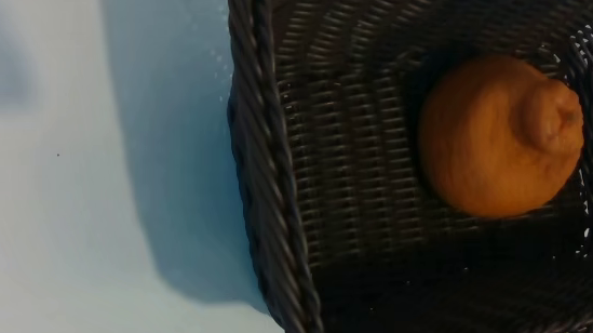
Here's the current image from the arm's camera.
[INFO] the orange width (real): 57 mm
